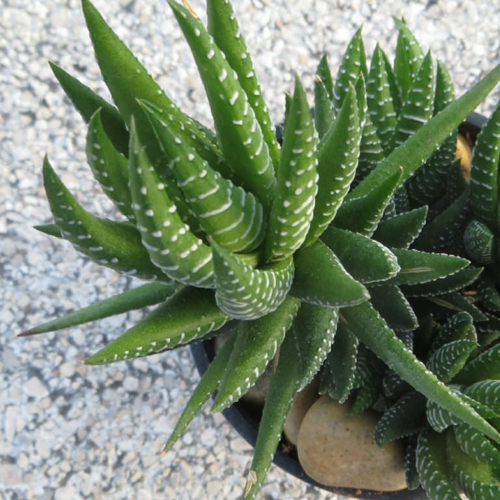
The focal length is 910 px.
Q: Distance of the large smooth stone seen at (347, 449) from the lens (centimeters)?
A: Around 28.5 cm.
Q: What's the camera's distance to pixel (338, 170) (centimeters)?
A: About 20.6 cm from the camera.
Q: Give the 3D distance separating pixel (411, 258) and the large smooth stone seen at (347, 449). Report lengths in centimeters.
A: roughly 8.3 cm
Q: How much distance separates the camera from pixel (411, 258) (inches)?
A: Maybe 9.0 in.
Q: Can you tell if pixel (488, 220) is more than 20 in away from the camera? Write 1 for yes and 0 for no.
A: 0
